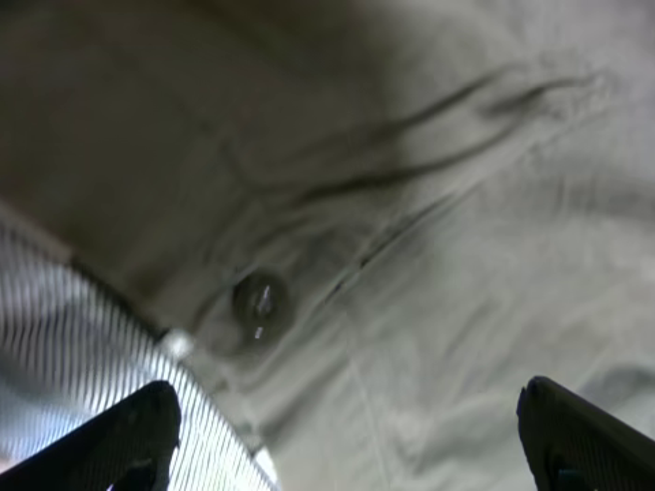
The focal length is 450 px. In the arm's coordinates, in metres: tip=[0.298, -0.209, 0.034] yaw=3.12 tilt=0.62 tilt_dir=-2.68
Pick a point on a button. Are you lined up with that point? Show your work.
Button: pixel (259, 300)
Where the gripper would land if lowered vertically: (269, 338)
Gap right in the picture ≈ -0.002 m
Gap up in the picture ≈ 0.013 m
Picture right, in the arm's axes = (cos(yaw), sin(yaw)) = (cos(3.12), sin(3.12)) = (-1.000, 0.022)
Picture up, in the arm's axes = (-sin(yaw), cos(yaw)) = (-0.022, -1.000)
Move = gap right · picture right + gap up · picture up = -0.002 · (-1.000, 0.022) + 0.013 · (-0.022, -1.000) = (0.002, -0.013) m
Goal = tip + move = (0.298, -0.209) + (0.002, -0.013) = (0.300, -0.222) m
Length of the move = √(0.002² + (-0.013)²) = 0.013 m
Lined up (within 0.02 m)? 0.013 < 0.02, so yes
